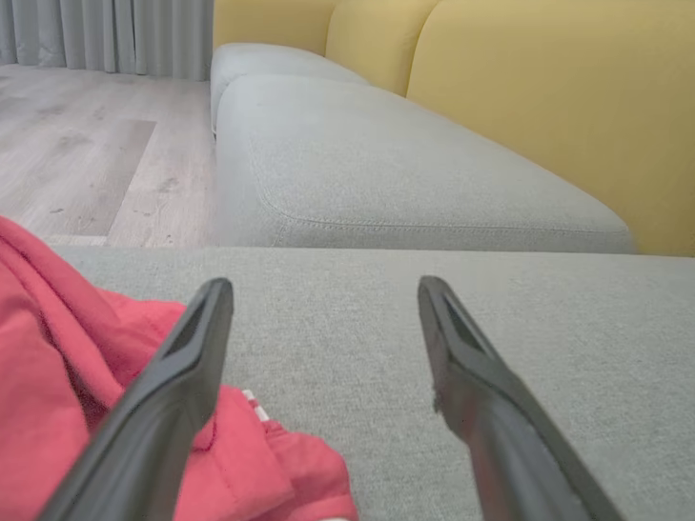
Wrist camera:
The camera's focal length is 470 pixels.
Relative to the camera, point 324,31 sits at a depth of 253 centimeters.
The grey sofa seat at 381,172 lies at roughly 63 centimeters from the camera.
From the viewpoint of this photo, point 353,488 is 17 centimeters away.
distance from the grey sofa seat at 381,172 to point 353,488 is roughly 50 centimeters
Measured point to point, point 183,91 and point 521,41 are 232 centimeters apart.
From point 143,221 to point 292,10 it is 180 centimeters.
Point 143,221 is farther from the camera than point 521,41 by 17 centimeters.
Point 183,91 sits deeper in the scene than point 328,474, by 263 centimeters.
